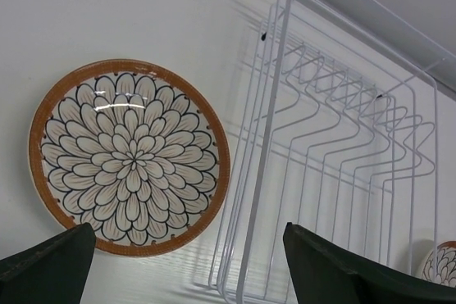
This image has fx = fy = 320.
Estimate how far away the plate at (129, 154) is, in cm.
32.0
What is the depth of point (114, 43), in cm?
37.0
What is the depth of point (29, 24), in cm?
33.4
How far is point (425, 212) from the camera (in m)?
0.55
